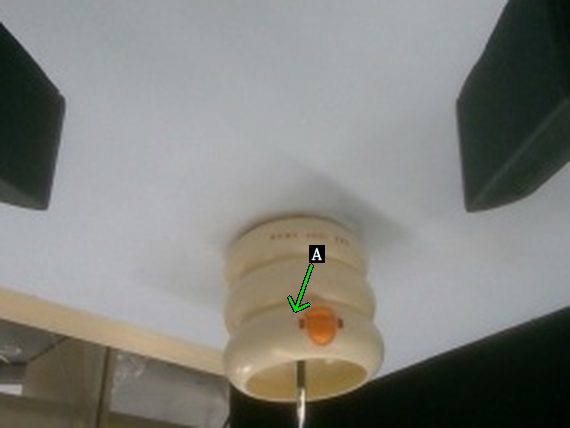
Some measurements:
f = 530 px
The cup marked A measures 3.7 in across.
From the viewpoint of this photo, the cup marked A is 12.2 in away.
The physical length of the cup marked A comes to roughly 5.4 in.
